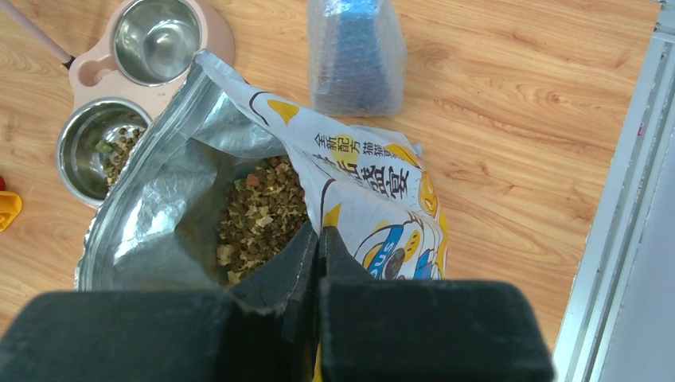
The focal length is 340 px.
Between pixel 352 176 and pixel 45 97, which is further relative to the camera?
pixel 45 97

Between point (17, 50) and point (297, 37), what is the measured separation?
0.416m

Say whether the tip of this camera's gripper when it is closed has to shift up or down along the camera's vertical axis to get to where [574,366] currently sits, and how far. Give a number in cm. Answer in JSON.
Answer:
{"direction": "down", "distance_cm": 20.1}

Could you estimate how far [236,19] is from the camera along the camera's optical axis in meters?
0.469

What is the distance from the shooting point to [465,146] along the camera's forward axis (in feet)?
1.403

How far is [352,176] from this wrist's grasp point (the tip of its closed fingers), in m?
0.053

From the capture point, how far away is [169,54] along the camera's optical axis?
45.1 cm

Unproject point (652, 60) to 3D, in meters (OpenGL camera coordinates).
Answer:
(0.402, 0.162, -0.429)

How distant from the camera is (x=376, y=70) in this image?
0.315 m

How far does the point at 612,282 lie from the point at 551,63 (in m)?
0.290

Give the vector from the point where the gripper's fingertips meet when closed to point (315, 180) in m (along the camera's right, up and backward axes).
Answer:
(-0.002, 0.022, 0.004)

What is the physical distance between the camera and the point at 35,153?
0.480m

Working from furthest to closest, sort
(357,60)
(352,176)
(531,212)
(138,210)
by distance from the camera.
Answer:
1. (531,212)
2. (357,60)
3. (138,210)
4. (352,176)

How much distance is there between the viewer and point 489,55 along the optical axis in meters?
0.434

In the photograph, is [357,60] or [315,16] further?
[357,60]

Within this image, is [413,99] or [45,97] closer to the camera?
[413,99]

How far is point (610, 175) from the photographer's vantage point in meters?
0.416

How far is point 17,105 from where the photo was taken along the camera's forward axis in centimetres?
48.9

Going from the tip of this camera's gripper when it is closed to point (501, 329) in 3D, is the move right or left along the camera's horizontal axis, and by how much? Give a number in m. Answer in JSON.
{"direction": "right", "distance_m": 0.021}

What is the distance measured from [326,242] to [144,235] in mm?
161

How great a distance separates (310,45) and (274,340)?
31.0cm

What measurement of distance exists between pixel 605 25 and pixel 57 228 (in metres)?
0.770

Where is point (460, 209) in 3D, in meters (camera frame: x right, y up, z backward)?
(0.156, -0.025, -0.422)

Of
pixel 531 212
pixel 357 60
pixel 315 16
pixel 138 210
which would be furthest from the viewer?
pixel 531 212

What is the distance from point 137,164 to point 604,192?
497mm

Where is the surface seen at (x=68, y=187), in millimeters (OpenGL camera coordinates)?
(-325, 2, -414)

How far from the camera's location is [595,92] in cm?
41.8
